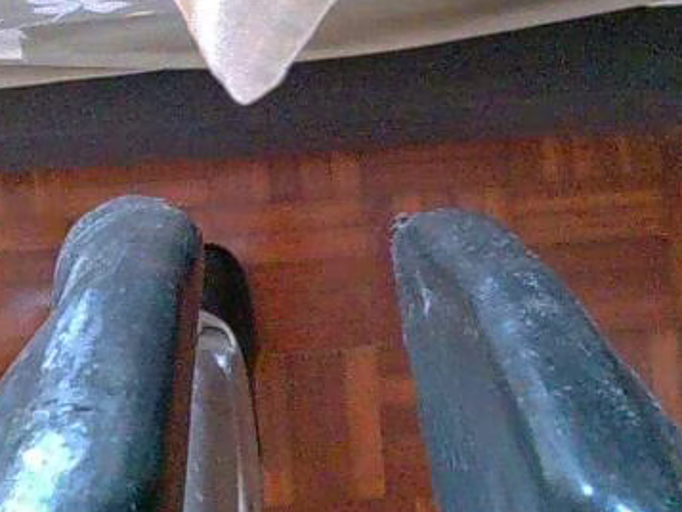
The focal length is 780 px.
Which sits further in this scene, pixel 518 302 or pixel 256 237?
pixel 256 237

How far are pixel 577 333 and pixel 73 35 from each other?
0.30 meters

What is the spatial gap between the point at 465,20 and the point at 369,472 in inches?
18.89

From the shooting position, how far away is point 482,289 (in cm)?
7.4

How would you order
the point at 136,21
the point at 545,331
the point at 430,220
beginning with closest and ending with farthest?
the point at 545,331, the point at 430,220, the point at 136,21

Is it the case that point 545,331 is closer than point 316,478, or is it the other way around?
point 545,331

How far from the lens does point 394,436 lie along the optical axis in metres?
0.72

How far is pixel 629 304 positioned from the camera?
734 millimetres

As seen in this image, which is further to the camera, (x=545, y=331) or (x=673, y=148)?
(x=673, y=148)

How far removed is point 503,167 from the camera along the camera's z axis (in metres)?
0.71

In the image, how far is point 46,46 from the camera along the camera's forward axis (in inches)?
12.99

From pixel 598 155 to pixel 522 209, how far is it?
0.09m

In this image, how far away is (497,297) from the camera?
2.89 inches

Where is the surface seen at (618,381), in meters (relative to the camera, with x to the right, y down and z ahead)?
(0.023, 0.010, 0.066)

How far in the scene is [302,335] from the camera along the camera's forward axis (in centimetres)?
70.2

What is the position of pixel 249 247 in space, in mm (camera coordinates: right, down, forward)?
(-84, -8, 697)

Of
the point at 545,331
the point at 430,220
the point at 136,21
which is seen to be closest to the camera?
the point at 545,331

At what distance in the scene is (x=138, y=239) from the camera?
0.08 meters

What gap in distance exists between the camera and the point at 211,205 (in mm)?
692

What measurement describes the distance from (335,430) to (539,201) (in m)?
0.28

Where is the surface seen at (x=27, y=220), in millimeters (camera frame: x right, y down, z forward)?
(-281, -31, 667)

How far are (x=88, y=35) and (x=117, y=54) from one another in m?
0.03

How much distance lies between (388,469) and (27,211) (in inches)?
15.72
